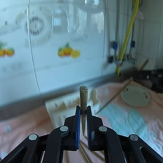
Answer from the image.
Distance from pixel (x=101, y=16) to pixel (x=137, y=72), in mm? roughly 345 mm
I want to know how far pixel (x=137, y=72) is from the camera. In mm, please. roughly 179 mm
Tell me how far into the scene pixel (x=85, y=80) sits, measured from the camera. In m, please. roughly 0.501 m
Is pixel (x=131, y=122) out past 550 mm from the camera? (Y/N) N
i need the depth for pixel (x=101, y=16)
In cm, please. roughly 38.5 cm
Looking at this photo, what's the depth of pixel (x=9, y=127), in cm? roughly 33.1 cm
